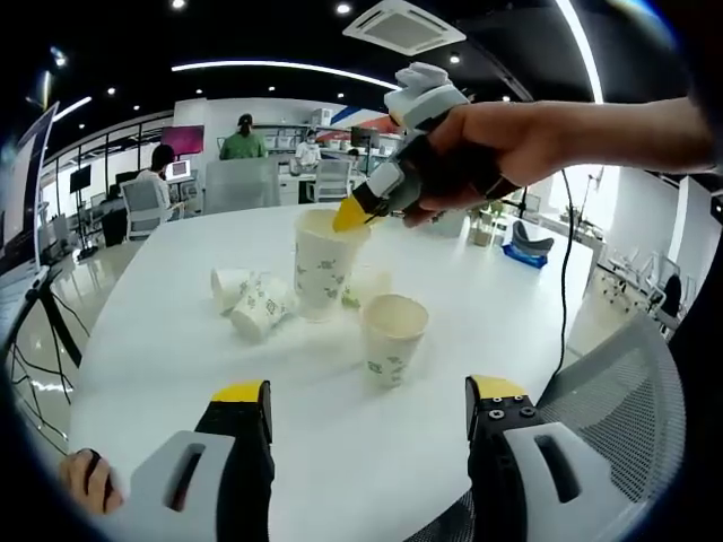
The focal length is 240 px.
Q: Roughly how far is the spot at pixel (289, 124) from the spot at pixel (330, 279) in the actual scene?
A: 194.5 in
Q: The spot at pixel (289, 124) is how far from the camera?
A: 153.9 in
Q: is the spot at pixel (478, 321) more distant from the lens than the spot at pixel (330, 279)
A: yes
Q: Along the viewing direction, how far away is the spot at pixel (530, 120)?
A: 4.9 in
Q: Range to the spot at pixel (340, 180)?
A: 113.7 in
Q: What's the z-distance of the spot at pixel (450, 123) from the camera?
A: 6.4 in
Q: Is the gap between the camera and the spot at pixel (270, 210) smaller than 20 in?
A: no
